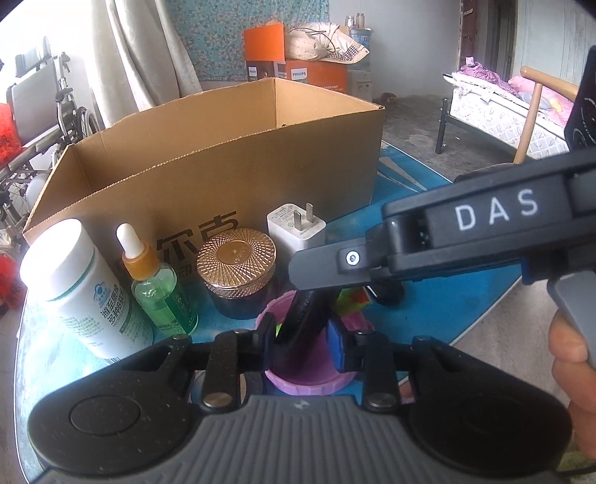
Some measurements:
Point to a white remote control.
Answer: I'd need a view that shows the white remote control, and this one doesn't.
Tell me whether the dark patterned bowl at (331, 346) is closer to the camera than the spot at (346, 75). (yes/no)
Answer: This image doesn't seem to have a dark patterned bowl in it.
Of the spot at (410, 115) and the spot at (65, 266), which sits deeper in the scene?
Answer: The spot at (410, 115).
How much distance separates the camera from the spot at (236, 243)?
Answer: 207 mm.
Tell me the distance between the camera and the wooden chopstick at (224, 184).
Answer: I can't tell, because I don't see any wooden chopstick.
